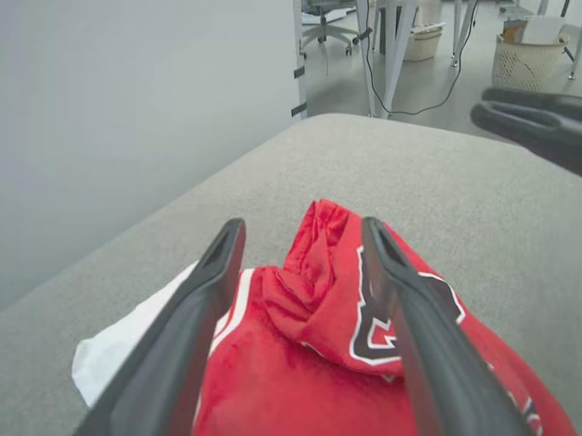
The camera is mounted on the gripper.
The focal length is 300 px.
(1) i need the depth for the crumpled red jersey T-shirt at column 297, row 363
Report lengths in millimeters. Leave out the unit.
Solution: 203
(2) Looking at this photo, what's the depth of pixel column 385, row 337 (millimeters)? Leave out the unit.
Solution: 195
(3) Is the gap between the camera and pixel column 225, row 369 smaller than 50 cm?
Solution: yes
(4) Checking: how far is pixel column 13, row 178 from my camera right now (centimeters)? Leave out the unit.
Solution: 40.3
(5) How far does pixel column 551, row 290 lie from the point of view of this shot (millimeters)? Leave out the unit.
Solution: 265
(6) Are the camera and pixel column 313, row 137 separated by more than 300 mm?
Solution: yes
